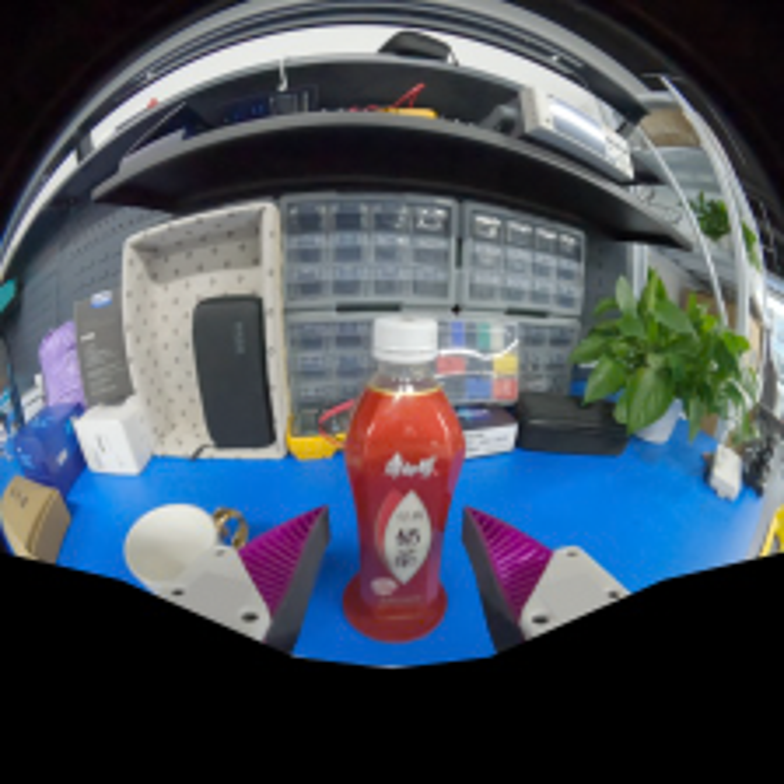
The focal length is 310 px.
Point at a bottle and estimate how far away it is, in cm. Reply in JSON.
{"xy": [404, 449], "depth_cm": 13.1}
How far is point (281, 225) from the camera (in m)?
0.388
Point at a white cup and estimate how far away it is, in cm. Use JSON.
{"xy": [166, 540], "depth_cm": 18.1}
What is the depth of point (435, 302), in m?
0.475
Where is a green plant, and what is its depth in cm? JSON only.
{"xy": [649, 344], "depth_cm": 34.0}
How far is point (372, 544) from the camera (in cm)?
15.9
